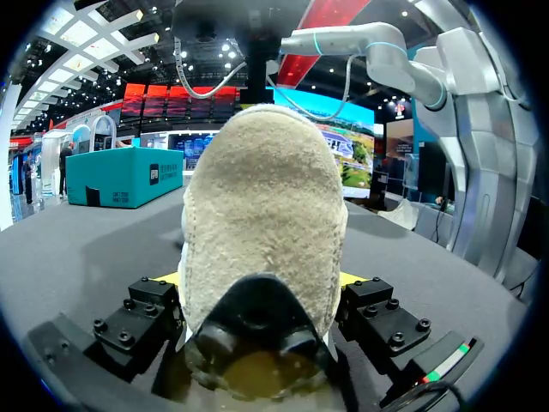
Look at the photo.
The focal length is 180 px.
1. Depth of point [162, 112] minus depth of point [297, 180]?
13.9ft
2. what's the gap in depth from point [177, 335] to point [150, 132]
14.1ft
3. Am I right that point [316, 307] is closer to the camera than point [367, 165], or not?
yep
